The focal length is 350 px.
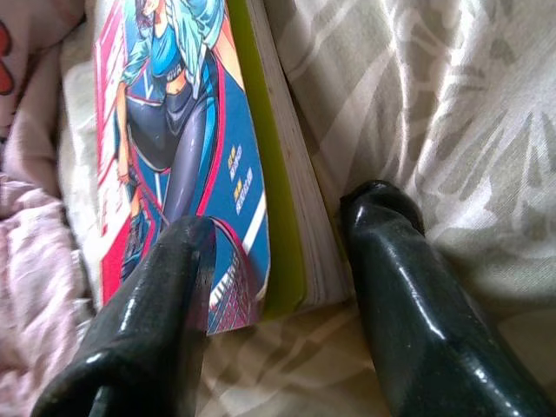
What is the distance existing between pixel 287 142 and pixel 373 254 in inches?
1.72

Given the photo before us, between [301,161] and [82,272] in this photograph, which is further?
[82,272]

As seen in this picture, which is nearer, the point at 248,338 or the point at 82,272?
the point at 248,338

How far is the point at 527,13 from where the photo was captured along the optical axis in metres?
0.070

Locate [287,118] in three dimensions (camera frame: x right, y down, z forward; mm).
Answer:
(3, -26, 106)

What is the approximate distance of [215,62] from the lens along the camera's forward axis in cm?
12.2

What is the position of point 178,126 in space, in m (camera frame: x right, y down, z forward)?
(-0.040, -0.032, 0.140)

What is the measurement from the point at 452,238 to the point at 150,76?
152 millimetres

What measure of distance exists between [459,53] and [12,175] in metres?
0.396

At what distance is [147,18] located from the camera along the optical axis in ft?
0.582

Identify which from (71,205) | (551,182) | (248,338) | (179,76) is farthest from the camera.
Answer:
(71,205)

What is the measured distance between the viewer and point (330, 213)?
0.102m

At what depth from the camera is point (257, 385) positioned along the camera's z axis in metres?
0.116

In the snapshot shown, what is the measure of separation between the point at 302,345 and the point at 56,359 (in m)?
0.179

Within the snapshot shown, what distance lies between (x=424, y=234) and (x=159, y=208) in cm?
10.7

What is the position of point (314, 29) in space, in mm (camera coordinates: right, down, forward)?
(12, -56, 110)

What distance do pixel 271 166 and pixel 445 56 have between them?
0.170 ft

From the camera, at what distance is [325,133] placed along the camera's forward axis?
107mm

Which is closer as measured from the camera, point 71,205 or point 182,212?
point 182,212

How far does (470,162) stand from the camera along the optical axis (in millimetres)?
79

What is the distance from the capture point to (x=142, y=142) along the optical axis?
0.169m

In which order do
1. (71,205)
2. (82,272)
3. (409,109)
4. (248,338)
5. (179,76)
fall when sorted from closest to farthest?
(409,109) → (248,338) → (179,76) → (82,272) → (71,205)

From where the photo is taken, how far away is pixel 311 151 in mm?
109
